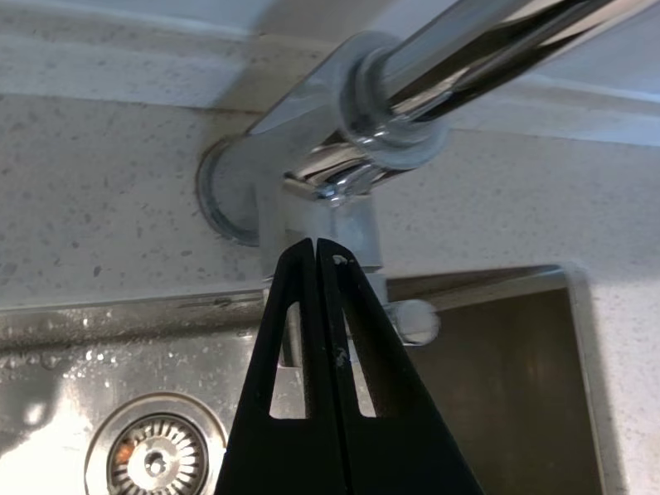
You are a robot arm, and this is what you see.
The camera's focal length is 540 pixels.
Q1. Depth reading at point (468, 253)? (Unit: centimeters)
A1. Approx. 33.1cm

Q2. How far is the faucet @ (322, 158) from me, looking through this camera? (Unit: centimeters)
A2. Approx. 15.1cm

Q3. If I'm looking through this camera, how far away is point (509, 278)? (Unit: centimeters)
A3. Approx. 39.1cm

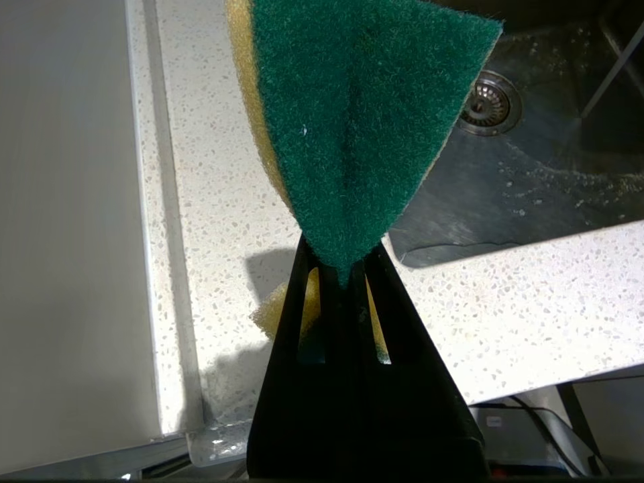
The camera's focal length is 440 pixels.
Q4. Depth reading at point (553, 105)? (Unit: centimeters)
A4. Approx. 64.4cm

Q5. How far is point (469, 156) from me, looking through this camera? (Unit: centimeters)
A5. Approx. 61.3cm

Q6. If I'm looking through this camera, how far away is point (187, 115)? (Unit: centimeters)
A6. Approx. 36.0cm

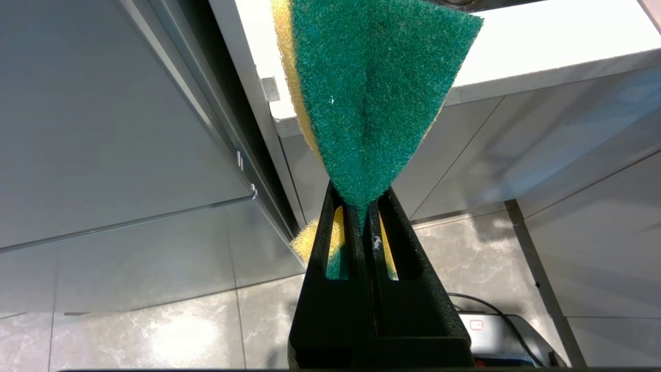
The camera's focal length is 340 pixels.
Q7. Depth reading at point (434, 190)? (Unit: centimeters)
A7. Approx. 80.7cm

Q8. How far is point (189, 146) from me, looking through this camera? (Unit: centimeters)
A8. Approx. 27.2cm

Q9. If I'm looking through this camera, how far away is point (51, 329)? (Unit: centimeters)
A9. Approx. 104.8cm

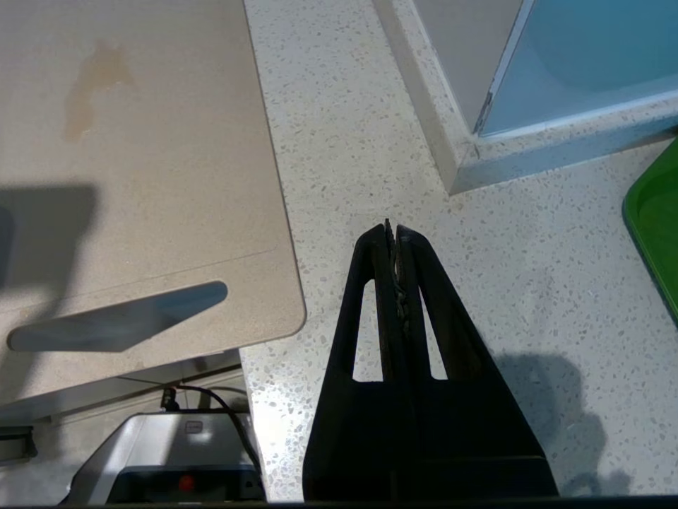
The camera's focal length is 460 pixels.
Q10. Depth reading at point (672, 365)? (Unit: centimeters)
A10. Approx. 28.5cm

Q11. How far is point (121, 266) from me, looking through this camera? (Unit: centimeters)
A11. Approx. 32.7cm

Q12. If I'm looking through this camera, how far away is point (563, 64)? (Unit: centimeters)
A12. Approx. 24.4cm

